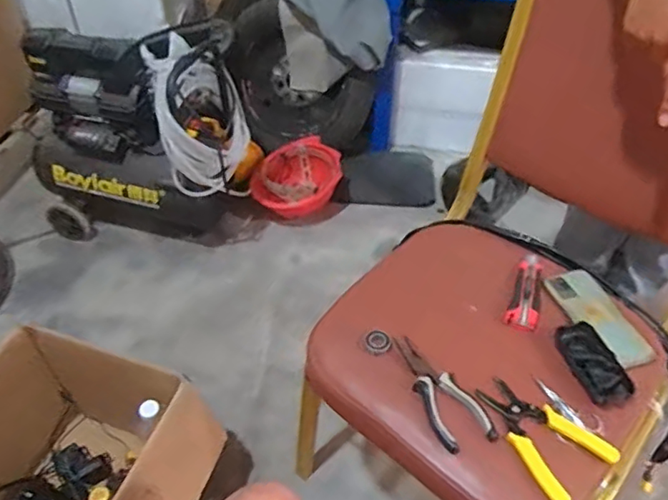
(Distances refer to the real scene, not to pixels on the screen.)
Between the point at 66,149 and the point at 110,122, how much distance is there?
147 millimetres

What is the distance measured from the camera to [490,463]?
0.628 metres

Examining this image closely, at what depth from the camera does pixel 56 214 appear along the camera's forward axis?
54.60 inches

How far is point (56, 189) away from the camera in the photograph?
1.380 metres

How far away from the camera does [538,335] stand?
2.409 feet

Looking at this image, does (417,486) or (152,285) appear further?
(152,285)

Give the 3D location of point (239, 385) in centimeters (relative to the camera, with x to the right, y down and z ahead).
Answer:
(-20.1, 28.8, 120.1)

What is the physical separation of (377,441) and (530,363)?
0.214 metres

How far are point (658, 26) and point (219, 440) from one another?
80.1cm

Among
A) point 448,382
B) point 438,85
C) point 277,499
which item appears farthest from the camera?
point 438,85

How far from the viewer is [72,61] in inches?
47.04

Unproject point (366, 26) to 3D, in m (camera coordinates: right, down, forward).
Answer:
(0.085, -0.583, 1.490)

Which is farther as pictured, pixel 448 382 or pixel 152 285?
pixel 152 285

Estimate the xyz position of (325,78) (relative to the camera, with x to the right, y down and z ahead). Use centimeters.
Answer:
(-2.5, -47.4, 158.0)

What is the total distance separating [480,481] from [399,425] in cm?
10.7

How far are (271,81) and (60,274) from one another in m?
0.774

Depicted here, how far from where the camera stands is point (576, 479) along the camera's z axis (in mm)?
607

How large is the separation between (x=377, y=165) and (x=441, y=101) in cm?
25.9

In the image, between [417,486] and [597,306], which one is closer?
[597,306]

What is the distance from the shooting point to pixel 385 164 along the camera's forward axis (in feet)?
5.566

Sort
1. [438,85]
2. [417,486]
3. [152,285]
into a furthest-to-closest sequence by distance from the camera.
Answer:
1. [438,85]
2. [152,285]
3. [417,486]

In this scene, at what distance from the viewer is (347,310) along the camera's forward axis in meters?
0.758

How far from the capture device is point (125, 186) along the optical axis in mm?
1331
